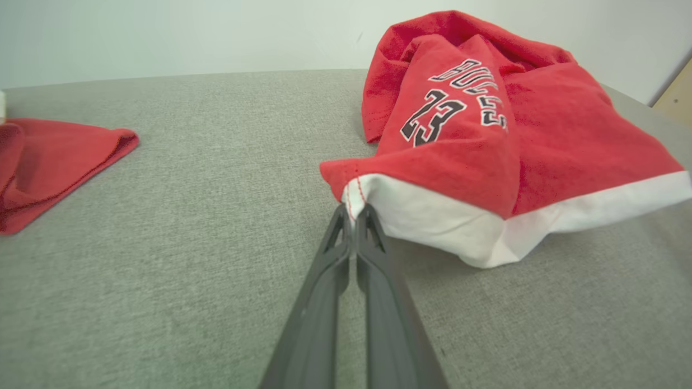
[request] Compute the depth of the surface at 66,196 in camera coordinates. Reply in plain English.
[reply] 14.0 cm.
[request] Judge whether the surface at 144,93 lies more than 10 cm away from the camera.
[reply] Yep.
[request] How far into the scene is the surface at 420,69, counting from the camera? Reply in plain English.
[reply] That's 16.2 cm.
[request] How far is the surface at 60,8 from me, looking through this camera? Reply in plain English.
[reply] 32.0 cm from the camera.
